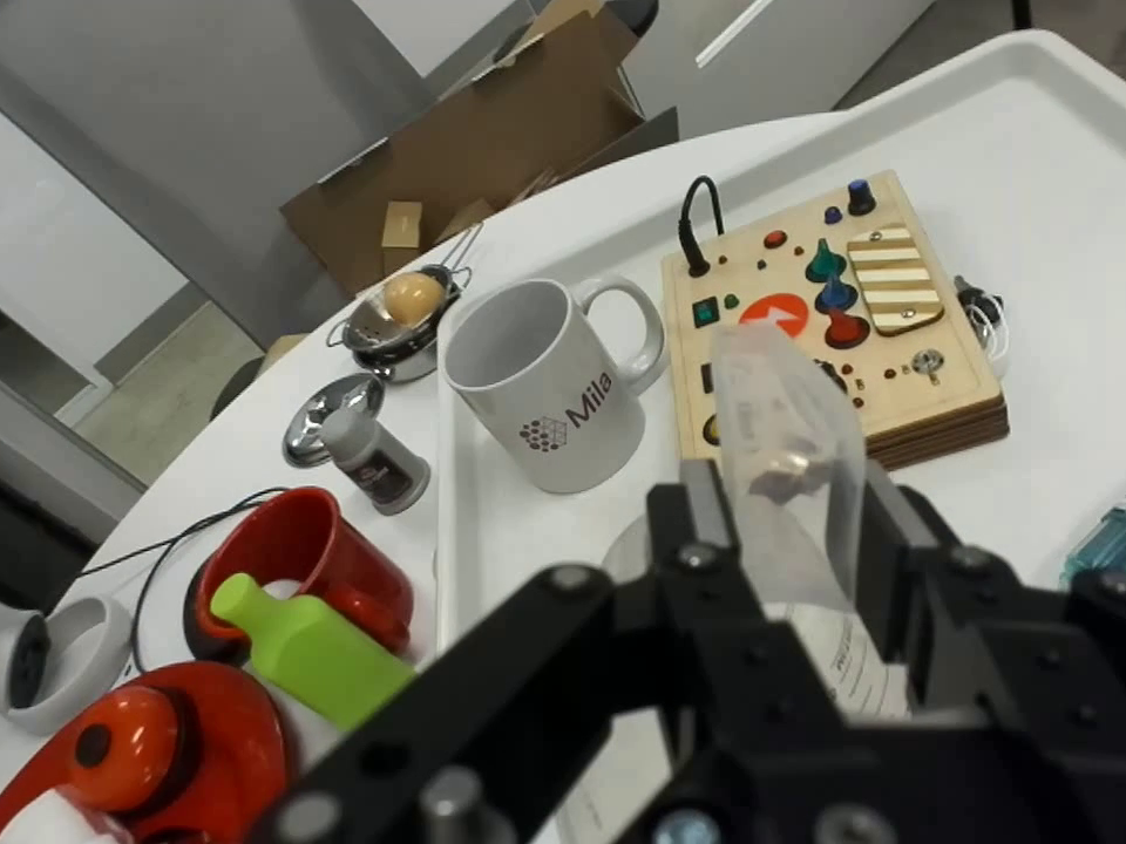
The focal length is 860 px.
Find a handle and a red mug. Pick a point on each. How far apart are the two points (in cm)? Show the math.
Handle: at (642, 367), depth ≈ 52.7 cm
Red mug: at (292, 543), depth ≈ 49.4 cm
Difference in the image plane ≈ 22.6 cm
Depth difference = 52.7 − 49.4 = 3.3 cm
Total distance = √(difference in the image plane² + depth difference²) = √(22.6² + 3.3²) = 22.8 cm
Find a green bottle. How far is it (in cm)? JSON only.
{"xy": [318, 658], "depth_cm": 41.1}
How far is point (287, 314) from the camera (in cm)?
104.9
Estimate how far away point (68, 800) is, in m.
0.472
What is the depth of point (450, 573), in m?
0.463
